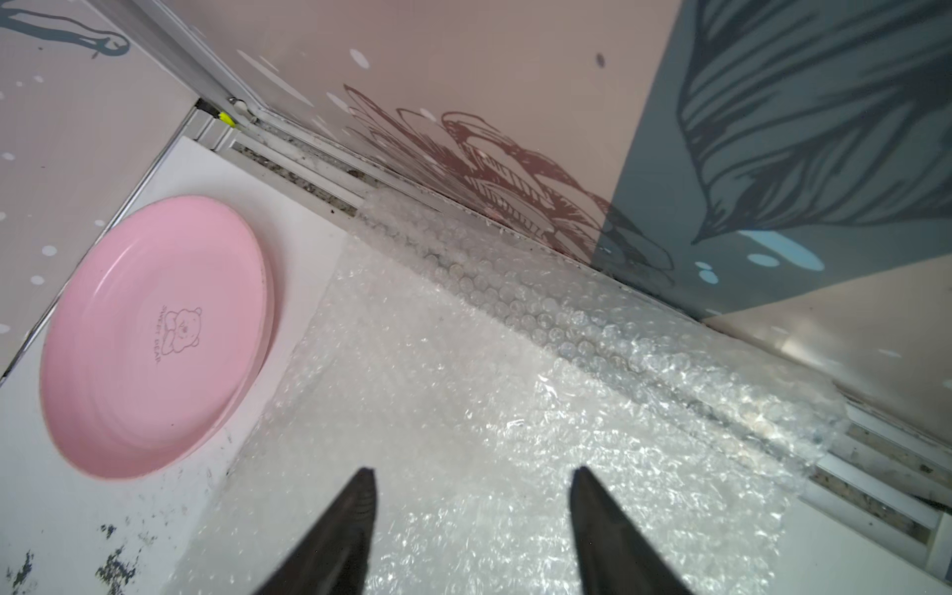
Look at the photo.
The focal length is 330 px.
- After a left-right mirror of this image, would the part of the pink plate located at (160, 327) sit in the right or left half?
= right
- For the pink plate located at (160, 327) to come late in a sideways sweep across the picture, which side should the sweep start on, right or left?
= right
